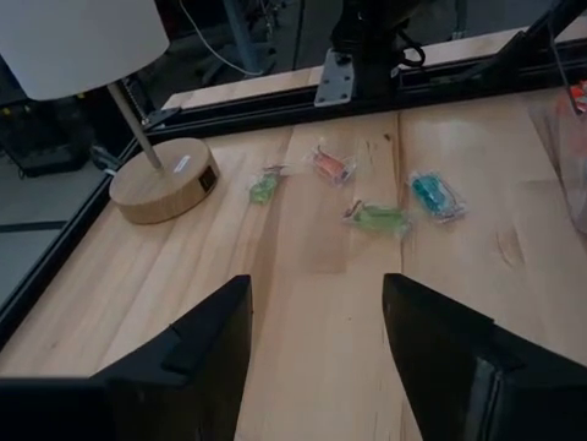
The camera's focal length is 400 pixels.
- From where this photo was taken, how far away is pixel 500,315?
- 28.7 cm
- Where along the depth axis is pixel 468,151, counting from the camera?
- 42.5 cm
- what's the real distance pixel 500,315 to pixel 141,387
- 29.9 cm
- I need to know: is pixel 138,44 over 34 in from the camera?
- no
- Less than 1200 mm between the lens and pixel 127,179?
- yes
